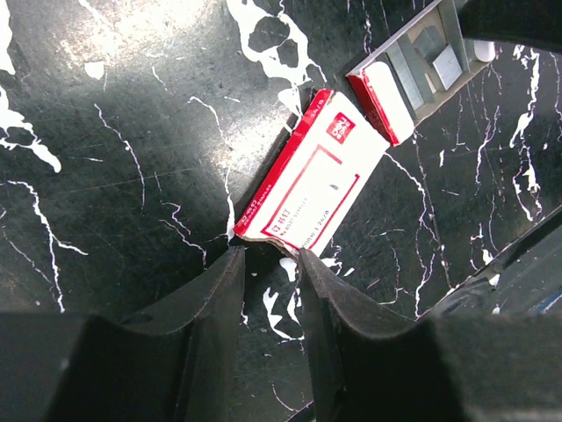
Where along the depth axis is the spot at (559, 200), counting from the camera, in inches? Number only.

9.3

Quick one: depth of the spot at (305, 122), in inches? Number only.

5.4

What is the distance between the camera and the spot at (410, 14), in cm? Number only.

14.9

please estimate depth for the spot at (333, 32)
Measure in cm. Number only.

13.8

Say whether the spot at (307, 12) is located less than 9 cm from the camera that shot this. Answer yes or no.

no

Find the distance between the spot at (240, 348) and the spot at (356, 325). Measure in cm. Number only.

11.5

